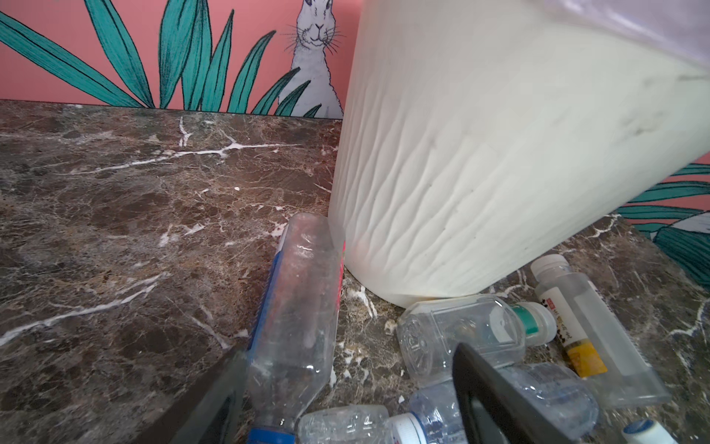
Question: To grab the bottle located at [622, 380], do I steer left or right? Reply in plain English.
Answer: Pretty sure it's right.

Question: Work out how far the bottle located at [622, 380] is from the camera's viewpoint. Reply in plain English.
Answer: Estimated at 23.6cm.

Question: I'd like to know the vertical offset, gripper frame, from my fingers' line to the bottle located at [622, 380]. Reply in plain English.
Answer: Jog 15.0cm down.

